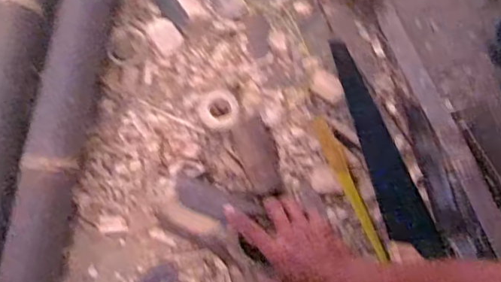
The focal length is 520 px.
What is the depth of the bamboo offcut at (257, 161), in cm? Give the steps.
Opposite edges: (243, 118), (274, 194)
Actual size ≈ 11.6 cm
Size in pixels = √((274 − 243)² + (194 − 118)²) = 82 px
Depth = focal length × actual size ÷ size in pixels = 520 × 11.6 ÷ 82 = 73.6 cm
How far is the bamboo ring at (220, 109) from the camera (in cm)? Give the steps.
Opposite edges: (218, 89), (218, 130)
Actual size ≈ 6.1 cm
Size in pixels = 130 − 89 = 41 px
Depth = focal length × actual size ÷ size in pixels = 520 × 6.1 ÷ 41 = 77.4 cm
